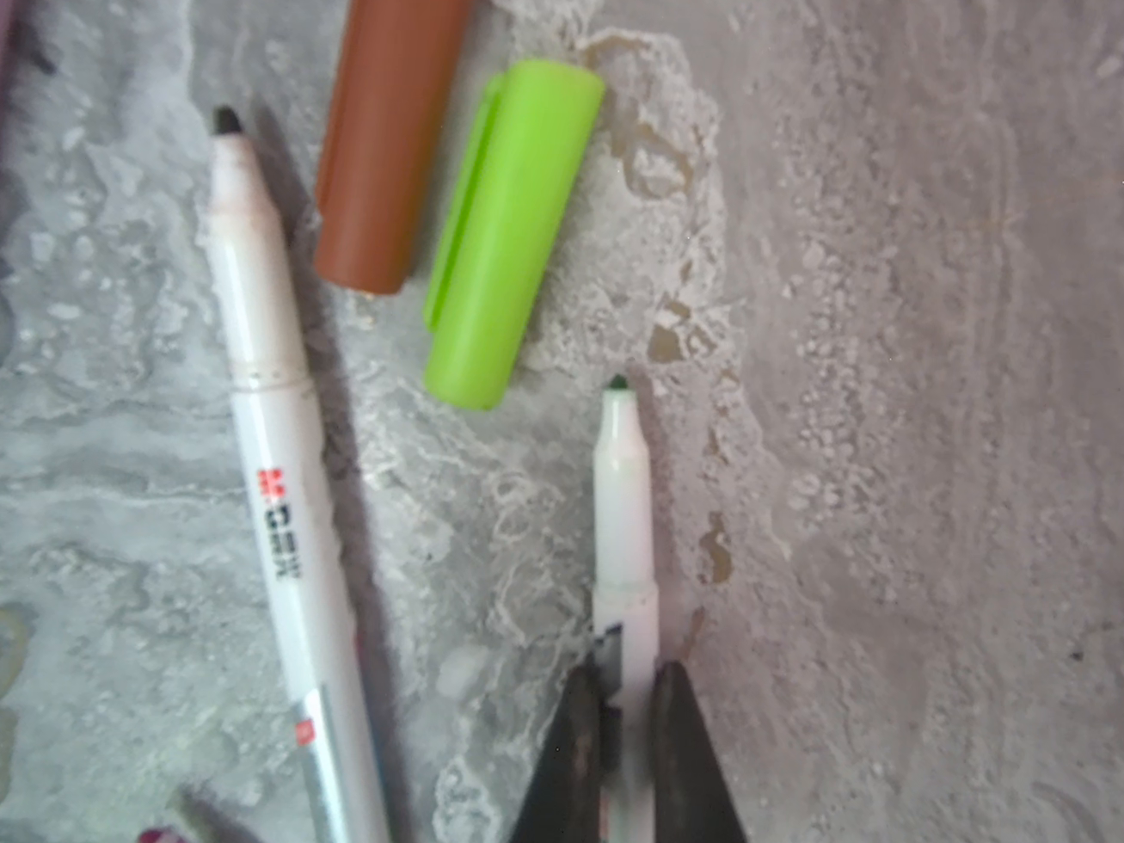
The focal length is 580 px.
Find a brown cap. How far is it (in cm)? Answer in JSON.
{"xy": [397, 99], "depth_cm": 6.8}
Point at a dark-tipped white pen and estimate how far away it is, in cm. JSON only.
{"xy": [284, 492], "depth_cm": 7.7}
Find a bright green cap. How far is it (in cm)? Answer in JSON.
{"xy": [511, 230], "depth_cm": 7.2}
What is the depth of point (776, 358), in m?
0.088
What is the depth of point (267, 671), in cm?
9.3
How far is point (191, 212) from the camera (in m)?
0.078
